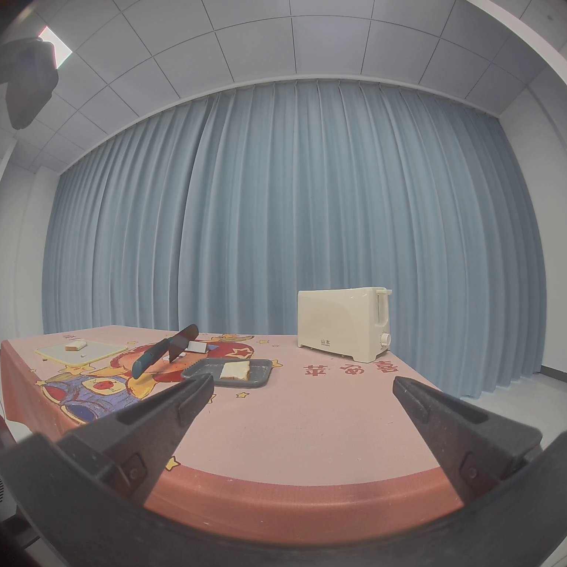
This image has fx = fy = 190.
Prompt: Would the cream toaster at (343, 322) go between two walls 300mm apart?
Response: yes

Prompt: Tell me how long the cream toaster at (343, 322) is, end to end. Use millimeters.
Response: 236mm

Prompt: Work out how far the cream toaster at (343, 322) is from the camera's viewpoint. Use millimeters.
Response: 422mm

